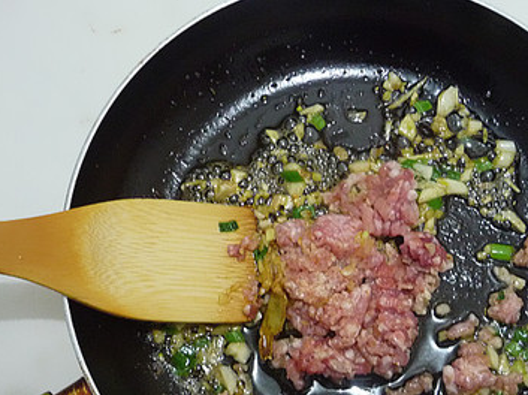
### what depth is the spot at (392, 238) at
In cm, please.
~42.4 cm

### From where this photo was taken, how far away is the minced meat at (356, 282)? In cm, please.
~40.4 cm

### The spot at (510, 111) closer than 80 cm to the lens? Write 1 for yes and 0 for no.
1

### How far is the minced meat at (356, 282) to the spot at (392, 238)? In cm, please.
~3.5 cm

